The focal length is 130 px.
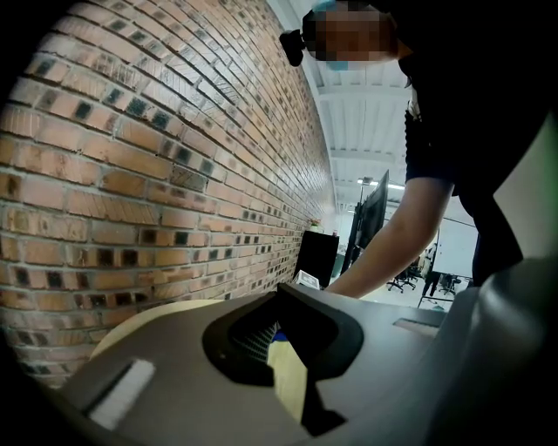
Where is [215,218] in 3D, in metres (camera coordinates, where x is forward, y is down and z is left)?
(0.462, -0.008, 0.235)

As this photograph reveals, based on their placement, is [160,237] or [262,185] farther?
[262,185]

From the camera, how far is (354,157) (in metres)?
2.684

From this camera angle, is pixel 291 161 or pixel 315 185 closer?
pixel 291 161

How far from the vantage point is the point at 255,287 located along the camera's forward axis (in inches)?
31.47

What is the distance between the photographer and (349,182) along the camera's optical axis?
426.2 centimetres

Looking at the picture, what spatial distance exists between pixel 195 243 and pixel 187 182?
20.2cm

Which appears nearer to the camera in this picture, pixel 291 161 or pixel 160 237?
pixel 160 237

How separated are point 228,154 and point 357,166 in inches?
153.37

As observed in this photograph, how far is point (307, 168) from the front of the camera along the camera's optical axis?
1.305 metres

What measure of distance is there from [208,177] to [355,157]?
333.5 centimetres

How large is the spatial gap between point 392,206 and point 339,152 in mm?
4202

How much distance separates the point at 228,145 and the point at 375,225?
1.245 m

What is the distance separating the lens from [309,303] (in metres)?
0.076

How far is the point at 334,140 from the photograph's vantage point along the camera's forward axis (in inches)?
98.86

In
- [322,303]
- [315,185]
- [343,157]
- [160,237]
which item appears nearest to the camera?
[322,303]

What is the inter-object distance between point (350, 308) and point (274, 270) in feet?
3.381

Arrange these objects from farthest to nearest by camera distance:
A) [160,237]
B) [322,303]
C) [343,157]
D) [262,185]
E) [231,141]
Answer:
[343,157], [262,185], [231,141], [160,237], [322,303]

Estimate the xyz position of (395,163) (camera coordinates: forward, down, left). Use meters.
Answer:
(2.316, -1.323, -2.692)

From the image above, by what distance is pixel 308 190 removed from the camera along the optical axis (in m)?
1.459

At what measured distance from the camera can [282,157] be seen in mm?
816

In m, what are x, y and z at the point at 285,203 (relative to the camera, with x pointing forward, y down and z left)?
(0.980, -0.128, -0.049)

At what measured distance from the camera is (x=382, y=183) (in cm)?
103.0
